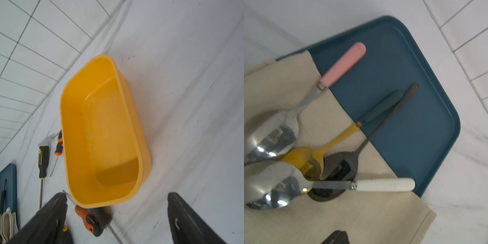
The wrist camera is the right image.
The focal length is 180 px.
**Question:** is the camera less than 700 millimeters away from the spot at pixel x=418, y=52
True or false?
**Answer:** true

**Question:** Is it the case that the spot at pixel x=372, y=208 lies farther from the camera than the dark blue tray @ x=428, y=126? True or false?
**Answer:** false

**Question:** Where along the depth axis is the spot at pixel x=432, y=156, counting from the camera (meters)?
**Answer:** 0.31

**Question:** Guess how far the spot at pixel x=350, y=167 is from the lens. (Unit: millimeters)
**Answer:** 240

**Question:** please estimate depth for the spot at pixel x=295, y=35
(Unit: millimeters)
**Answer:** 260

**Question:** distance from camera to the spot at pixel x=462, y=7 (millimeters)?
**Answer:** 368

